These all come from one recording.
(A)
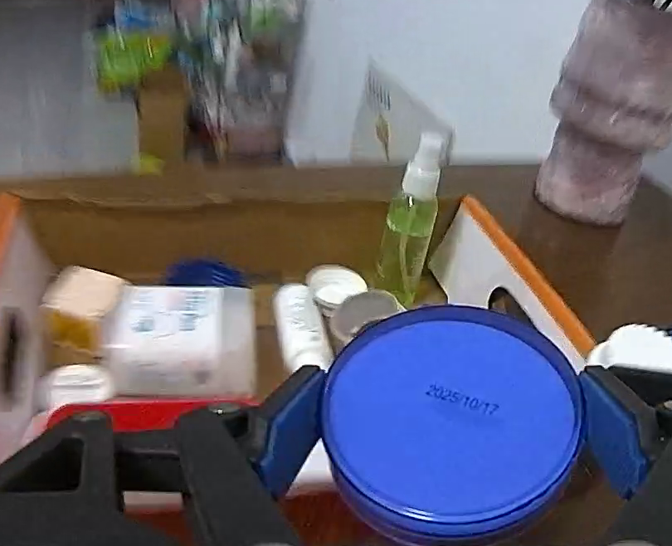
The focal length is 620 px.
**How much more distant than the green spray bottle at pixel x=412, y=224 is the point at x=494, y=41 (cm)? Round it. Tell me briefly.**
Roughly 67 centimeters.

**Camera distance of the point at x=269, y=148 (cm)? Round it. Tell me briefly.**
The camera is 220 centimeters from the point at x=269, y=148.

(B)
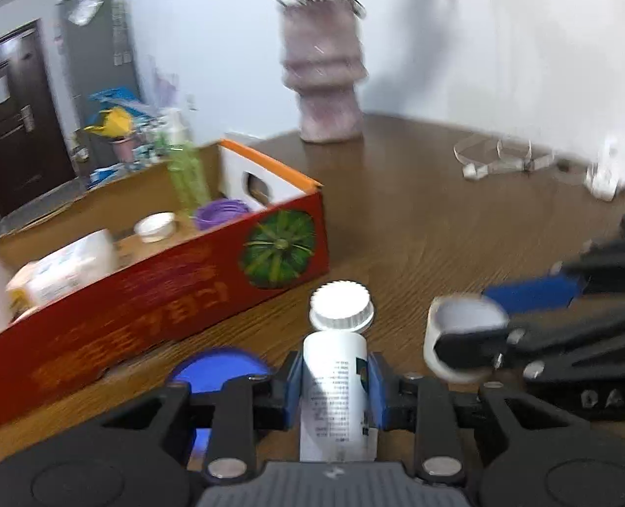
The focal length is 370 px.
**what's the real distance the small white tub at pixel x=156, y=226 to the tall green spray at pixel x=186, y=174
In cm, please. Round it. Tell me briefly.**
About 6 centimeters.

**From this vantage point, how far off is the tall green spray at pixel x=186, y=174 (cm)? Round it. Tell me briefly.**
I'd say 38 centimeters.

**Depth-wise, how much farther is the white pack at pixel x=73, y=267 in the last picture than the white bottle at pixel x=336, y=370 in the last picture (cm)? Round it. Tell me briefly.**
Estimated 14 centimeters.

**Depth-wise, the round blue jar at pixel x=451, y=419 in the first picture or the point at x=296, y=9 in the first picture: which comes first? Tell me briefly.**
The round blue jar at pixel x=451, y=419 in the first picture is nearer the lens.

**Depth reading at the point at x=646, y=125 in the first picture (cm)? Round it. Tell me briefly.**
I'd say 54 centimeters.

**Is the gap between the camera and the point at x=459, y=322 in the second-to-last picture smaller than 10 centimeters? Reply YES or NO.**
NO

